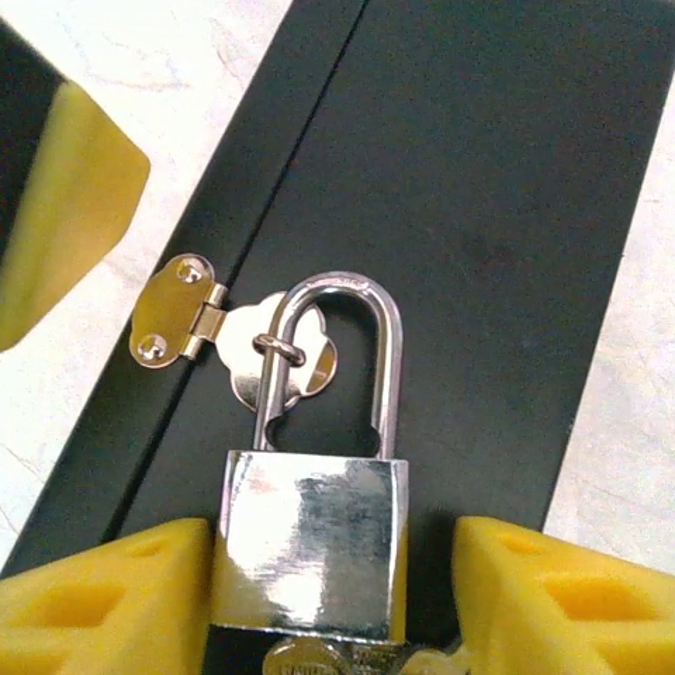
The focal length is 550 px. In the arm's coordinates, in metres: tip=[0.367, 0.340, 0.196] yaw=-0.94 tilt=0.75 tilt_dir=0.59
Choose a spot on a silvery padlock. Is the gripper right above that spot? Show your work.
Silvery padlock: pixel (311, 537)
Where the gripper would land: (331, 547)
Error right in the picture ≈ -0.003 m
Error up in the picture ≈ 0.002 m
Picture right, in the arm's axes = (cos(yaw), sin(yaw)) = (cos(-0.94), sin(-0.94)) = (0.590, -0.808)
Picture up, in the arm's axes = (-sin(yaw), cos(yaw)) = (0.808, 0.590)
Move = error right * picture right + error up * picture up = -0.003 * (0.590, -0.808) + 0.002 * (0.808, 0.590) = (0.000, 0.004) m
New position = tip + move = (0.367, 0.340) + (0.000, 0.004) = (0.367, 0.344) m
Length of the move = sqrt(0.000^2 + 0.004^2) = 0.004 m
Lined up (within 0.02 m)? 0.004 < 0.02, so yes
